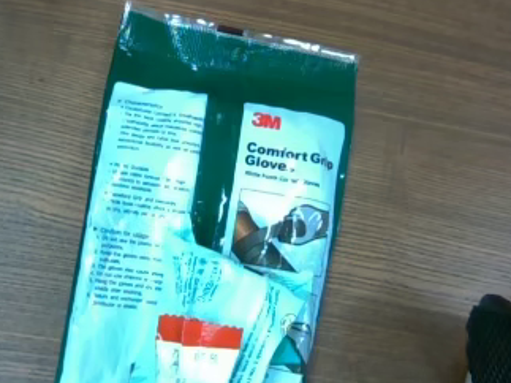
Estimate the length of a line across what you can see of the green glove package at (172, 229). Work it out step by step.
Actual size ≈ 12.6 cm
Opposite edges: (87, 215), (328, 256)
Size in the image = √((328 - 87)² + (256 - 215)²) = 244 px
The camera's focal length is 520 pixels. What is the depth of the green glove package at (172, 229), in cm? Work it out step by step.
Depth = focal length × actual size / size in the image = 520 × 12.6 / 244 = 26.9 cm
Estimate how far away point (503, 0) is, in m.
0.33
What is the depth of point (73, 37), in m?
0.28
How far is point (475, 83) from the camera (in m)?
0.32
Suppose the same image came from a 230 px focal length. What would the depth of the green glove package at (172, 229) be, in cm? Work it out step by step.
Depth = focal length × actual size / size in the image = 230 × 12.6 / 244 = 11.9 cm
